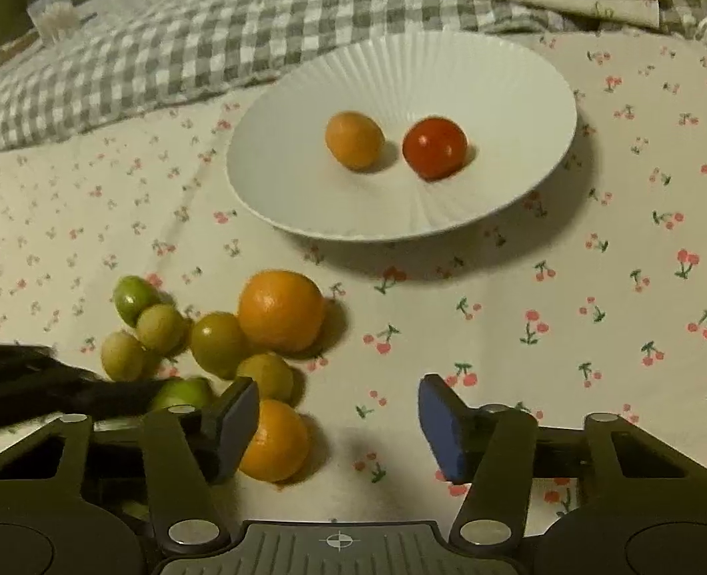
Which is further into the scene, the bigger round orange near (282,311) or the white ribbed plate near (507,73)? Answer: the white ribbed plate
quick check: the small round orange citrus near (275,441) or the pale orange fruit near (355,140) closer to cam? Answer: the small round orange citrus
Compare the spot at pixel (518,126) with the spot at pixel (237,51): which one is closer to the camera? Answer: the spot at pixel (518,126)
